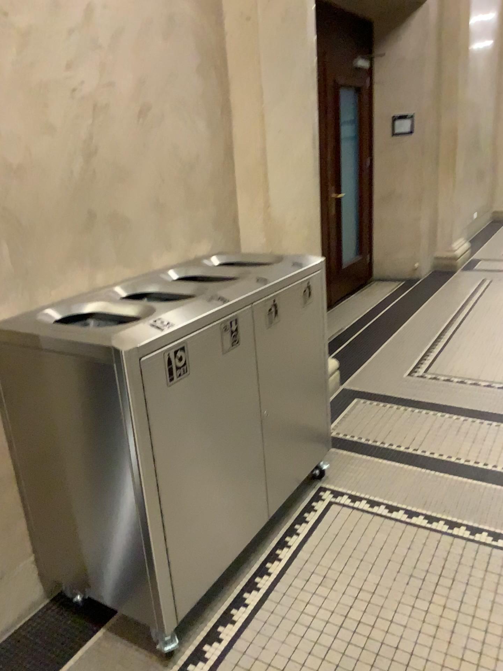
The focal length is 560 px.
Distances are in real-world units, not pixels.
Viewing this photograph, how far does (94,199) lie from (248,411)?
0.92 meters

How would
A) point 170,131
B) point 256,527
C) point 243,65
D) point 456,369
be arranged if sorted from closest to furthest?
point 256,527
point 170,131
point 243,65
point 456,369

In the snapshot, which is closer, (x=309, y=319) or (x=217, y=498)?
(x=217, y=498)

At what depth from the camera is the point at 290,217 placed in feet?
9.56

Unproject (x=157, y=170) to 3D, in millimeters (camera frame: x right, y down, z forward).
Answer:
(-383, -655, 2238)

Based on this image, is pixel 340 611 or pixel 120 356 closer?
pixel 120 356

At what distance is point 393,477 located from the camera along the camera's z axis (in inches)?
97.8

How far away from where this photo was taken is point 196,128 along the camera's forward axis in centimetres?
243

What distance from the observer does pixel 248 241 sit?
2.71 m

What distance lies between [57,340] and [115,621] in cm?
101

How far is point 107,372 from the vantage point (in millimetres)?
1403

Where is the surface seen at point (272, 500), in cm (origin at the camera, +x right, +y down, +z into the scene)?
(8, 64, 214)

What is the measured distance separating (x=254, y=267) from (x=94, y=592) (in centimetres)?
132

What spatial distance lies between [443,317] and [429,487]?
8.30 ft

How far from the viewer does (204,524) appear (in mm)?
1739

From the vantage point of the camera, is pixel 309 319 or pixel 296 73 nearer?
pixel 309 319

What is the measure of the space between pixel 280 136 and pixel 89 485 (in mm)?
1907

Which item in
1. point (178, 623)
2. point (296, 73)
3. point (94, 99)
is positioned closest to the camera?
point (178, 623)

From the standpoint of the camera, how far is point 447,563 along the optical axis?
1964mm

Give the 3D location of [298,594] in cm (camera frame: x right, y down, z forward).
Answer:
(16, 88, 188)

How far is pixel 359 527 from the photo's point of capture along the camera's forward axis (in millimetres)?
2188

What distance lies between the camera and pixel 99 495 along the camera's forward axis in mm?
1581

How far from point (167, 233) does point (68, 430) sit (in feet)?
3.45
